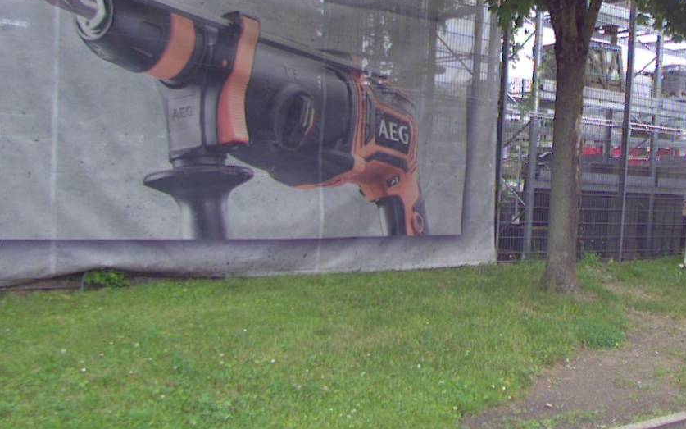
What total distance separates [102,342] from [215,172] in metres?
3.14

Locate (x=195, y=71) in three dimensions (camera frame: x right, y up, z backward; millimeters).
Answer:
(-1443, 1366, -8424)

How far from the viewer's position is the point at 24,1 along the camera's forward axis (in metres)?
7.56

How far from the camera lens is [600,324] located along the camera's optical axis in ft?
22.2

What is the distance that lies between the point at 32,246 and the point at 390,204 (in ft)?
12.6

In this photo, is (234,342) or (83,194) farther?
(83,194)

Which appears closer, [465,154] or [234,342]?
[234,342]

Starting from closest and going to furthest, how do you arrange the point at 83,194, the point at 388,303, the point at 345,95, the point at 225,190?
the point at 388,303 < the point at 83,194 < the point at 225,190 < the point at 345,95

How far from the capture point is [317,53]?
9029 millimetres

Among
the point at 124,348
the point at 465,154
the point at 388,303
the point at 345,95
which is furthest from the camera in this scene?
the point at 465,154

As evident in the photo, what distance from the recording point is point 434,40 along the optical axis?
9.76 metres

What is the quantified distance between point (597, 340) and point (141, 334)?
11.3 ft

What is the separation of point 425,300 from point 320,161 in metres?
2.45

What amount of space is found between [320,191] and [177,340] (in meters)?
3.57

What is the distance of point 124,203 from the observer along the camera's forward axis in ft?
26.3

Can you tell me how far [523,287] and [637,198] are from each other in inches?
212

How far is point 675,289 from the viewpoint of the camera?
9139mm

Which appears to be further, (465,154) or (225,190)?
(465,154)

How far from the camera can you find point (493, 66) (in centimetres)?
1028

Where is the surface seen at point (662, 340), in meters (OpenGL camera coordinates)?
(2.72, -1.04, -6.64)

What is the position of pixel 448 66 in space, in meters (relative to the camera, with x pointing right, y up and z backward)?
(1.30, 1.74, -9.89)

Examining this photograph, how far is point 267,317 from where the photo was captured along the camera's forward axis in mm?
6511

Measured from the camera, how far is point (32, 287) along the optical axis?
774 cm
